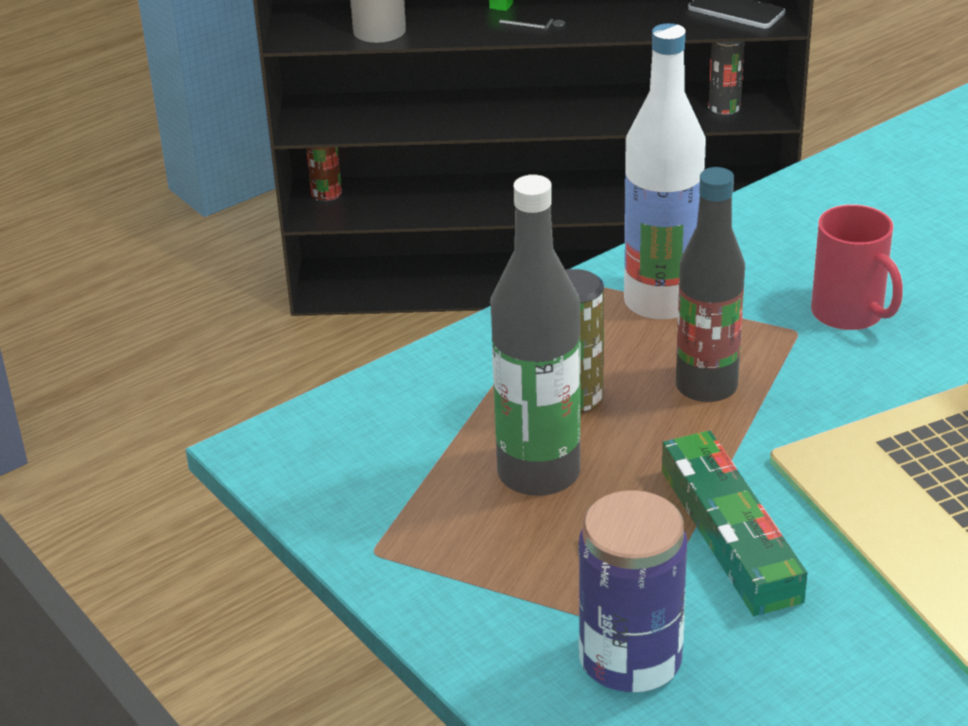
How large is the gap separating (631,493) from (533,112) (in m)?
1.721

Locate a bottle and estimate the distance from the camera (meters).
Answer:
(711,297), 1.665 meters

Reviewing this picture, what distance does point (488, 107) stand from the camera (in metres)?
3.073

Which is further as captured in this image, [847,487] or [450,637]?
[847,487]

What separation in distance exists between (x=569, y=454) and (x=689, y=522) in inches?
4.78

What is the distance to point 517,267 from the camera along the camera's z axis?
152.0 centimetres

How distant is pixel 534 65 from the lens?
310.0cm

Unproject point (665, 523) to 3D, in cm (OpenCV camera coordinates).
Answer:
(13.7, 12.1, 138.2)

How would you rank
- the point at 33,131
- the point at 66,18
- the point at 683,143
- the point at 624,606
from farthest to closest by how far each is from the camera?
1. the point at 66,18
2. the point at 33,131
3. the point at 683,143
4. the point at 624,606

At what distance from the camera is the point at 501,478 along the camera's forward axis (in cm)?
165.3

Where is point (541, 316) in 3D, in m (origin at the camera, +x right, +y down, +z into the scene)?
(0.048, -0.039, 1.524)

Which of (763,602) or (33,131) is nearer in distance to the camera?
(763,602)

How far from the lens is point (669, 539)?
1368mm

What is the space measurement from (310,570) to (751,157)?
1829mm

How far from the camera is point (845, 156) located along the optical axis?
2091mm

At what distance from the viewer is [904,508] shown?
5.219 ft

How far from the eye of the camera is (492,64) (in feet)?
10.167

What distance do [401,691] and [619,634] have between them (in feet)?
3.696
